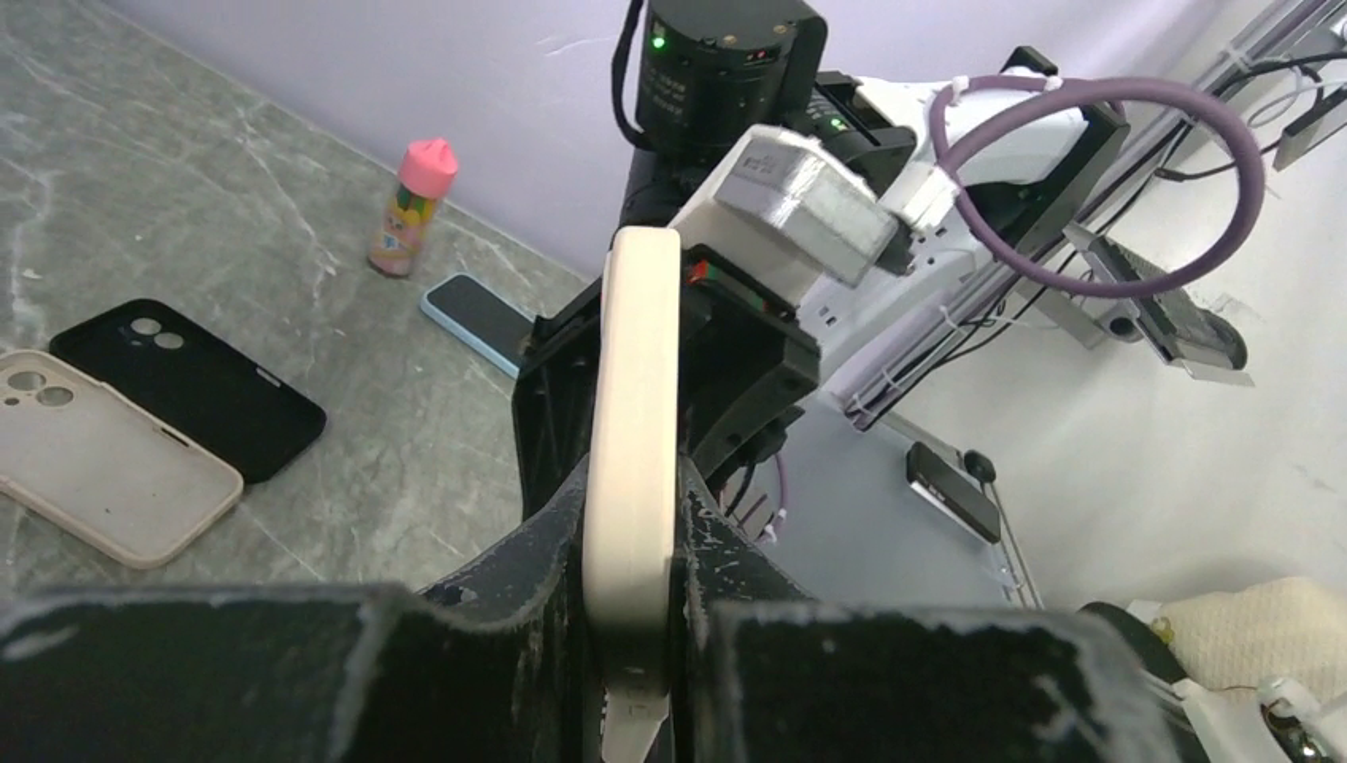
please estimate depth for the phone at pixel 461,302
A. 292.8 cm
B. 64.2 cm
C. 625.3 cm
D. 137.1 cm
B
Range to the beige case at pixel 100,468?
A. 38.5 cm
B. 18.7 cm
A
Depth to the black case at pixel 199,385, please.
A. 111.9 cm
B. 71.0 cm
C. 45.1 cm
C
